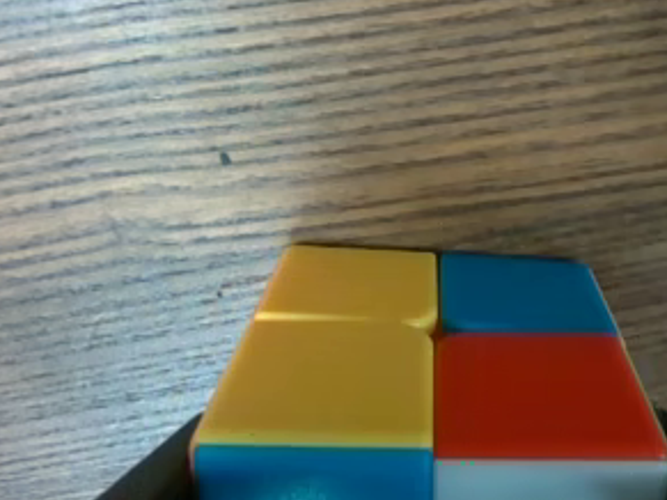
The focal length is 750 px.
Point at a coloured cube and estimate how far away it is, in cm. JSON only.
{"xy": [512, 294], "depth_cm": 11.0}
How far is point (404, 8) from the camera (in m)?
0.110
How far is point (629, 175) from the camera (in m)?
0.118
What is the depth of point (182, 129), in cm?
11.5
